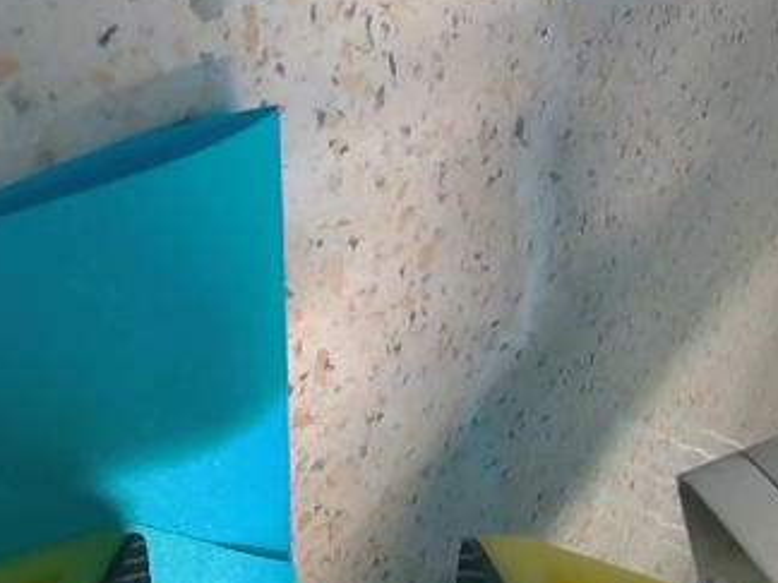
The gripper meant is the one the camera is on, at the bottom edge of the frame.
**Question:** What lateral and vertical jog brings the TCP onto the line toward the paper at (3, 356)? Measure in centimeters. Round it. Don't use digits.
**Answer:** left two centimetres, up three centimetres

